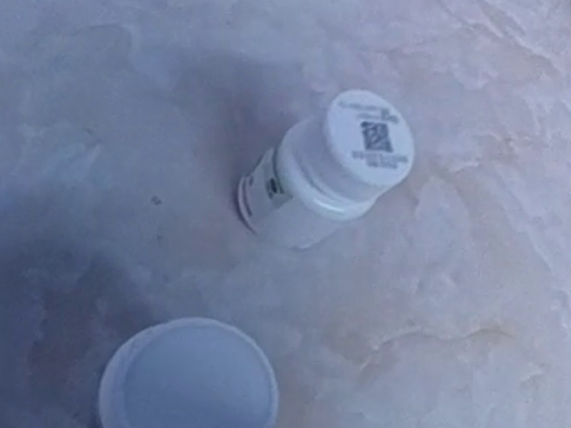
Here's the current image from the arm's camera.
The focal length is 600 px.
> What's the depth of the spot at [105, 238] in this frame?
16.0 centimetres
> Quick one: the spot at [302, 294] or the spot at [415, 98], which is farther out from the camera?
The spot at [415, 98]
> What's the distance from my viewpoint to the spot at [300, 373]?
16.6 centimetres
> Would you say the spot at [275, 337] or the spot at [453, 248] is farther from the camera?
The spot at [453, 248]
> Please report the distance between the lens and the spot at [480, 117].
22.7 centimetres
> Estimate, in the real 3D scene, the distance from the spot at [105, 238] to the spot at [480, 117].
15.1 centimetres
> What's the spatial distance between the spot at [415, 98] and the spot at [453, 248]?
5.8 centimetres
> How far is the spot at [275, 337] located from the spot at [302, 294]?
1.6 centimetres
